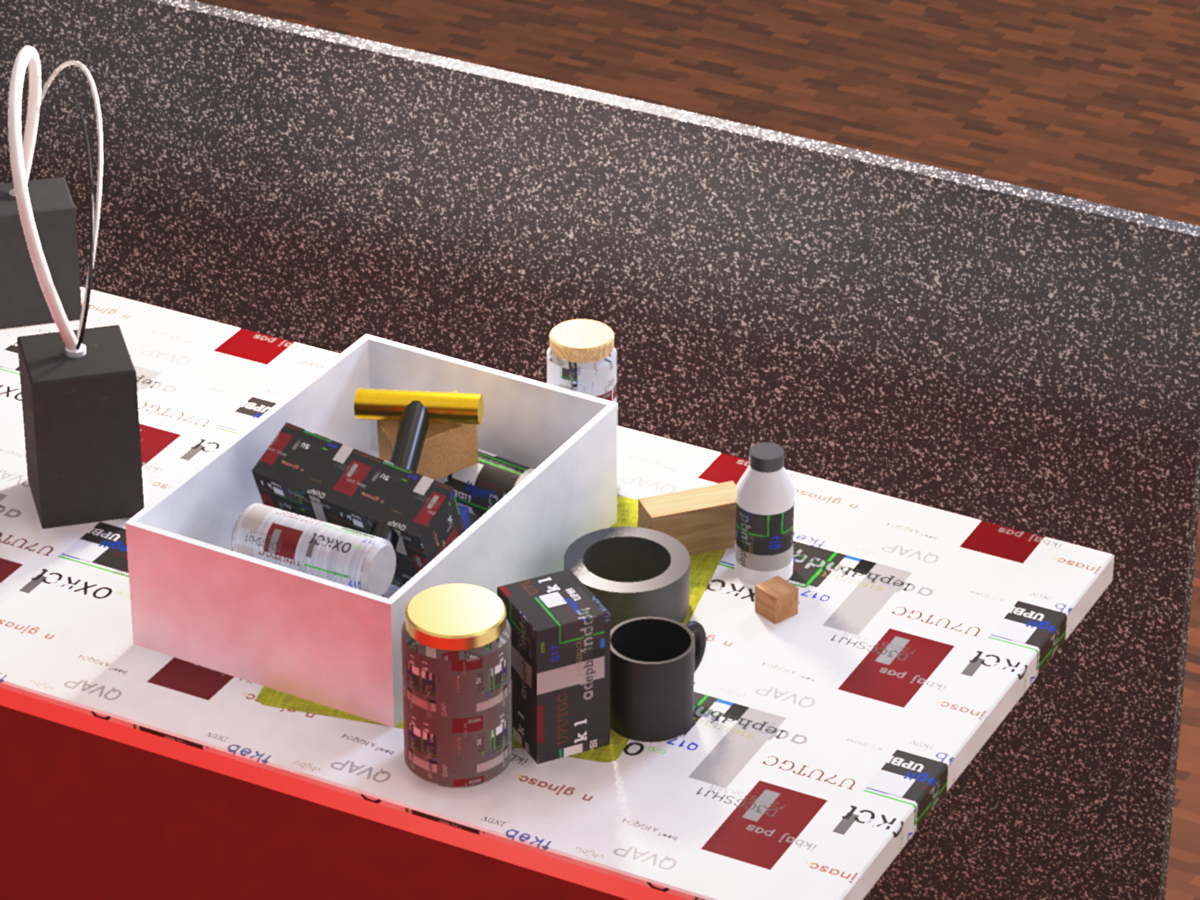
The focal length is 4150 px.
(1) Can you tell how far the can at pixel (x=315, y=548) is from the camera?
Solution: It's about 11.3 feet away.
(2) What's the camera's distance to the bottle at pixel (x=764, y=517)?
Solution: 11.7 feet from the camera.
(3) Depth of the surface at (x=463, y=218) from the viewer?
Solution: That's 13.3 feet.
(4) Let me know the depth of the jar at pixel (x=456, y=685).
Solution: Looks like 10.8 feet.
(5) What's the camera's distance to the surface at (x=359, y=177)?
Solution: 13.5 feet from the camera.
